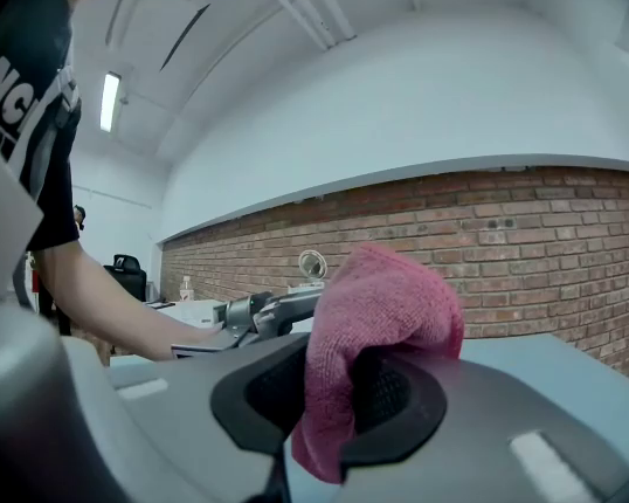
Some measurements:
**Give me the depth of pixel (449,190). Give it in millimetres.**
Pixel (449,190) sits about 573 millimetres away.

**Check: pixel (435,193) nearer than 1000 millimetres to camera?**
yes

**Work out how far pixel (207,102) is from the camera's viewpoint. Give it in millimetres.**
Estimated at 1818 millimetres.

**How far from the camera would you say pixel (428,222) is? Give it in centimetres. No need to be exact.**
About 61 centimetres from the camera.

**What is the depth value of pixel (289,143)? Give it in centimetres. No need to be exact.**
It's about 96 centimetres away.

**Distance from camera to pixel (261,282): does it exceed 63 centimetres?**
yes

